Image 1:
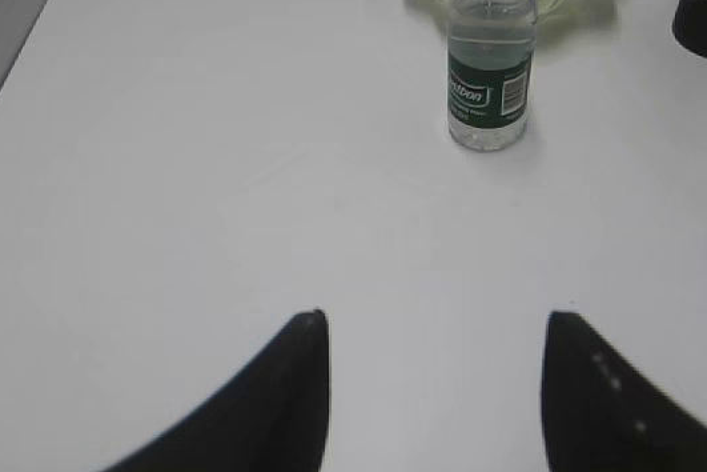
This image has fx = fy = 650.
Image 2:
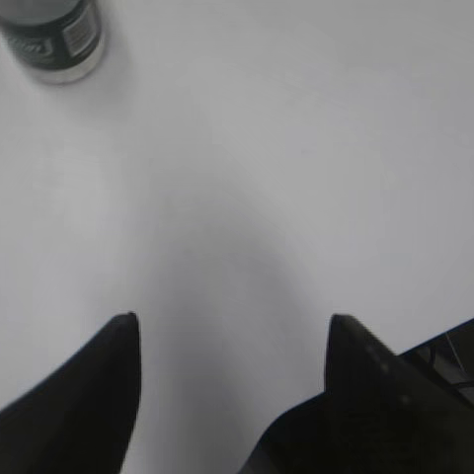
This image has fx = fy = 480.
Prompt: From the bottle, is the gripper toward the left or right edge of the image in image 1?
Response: left

